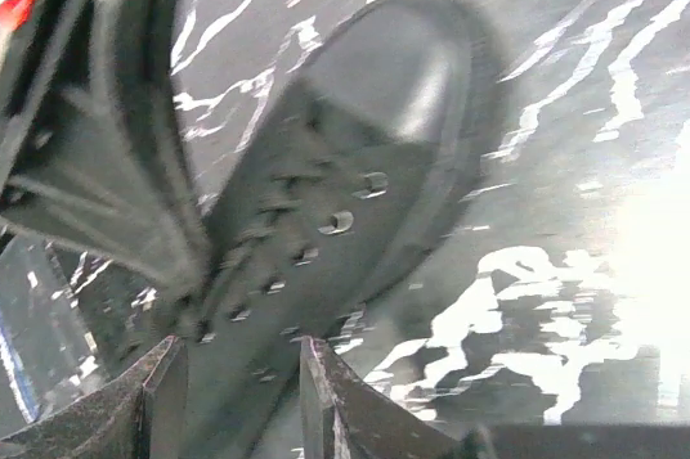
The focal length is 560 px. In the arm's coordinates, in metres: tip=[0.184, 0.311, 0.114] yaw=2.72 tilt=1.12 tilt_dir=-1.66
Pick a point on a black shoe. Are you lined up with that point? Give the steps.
Black shoe: pixel (339, 205)
Going straight down, the gripper lands at: (379, 352)
Error right in the image ≈ 0.006 m, after correcting for the viewing angle (in raw pixels, the point is left of the landing spot)
Error up in the image ≈ 0.050 m
Image right, in the arm's axes = (cos(yaw), sin(yaw)) = (cos(2.72), sin(2.72)) = (-0.912, 0.409)
Image up, in the arm's axes = (-sin(yaw), cos(yaw)) = (-0.409, -0.912)
Move = error right * image right + error up * image up = 0.006 * (-0.912, 0.409) + 0.050 * (-0.409, -0.912) = (-0.026, -0.043) m
New position = tip + move = (0.184, 0.311) + (-0.026, -0.043) = (0.158, 0.268) m
Distance to move = sqrt((-0.026)^2 + (-0.043)^2) = 0.050 m
Lined up (within 0.02 m)? 0.050 >= 0.02, so no
